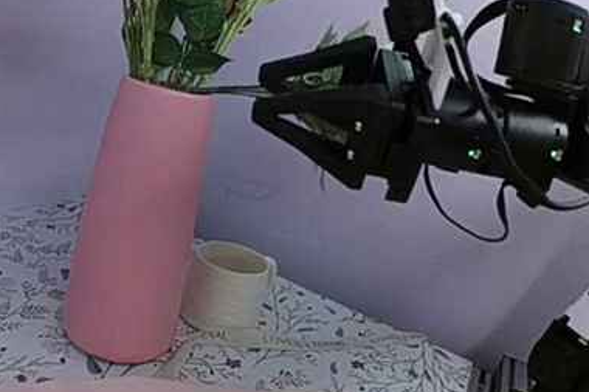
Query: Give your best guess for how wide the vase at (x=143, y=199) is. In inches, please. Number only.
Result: 4.1
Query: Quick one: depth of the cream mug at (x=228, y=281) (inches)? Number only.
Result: 22.9
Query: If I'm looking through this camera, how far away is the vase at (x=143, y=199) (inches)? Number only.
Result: 17.5
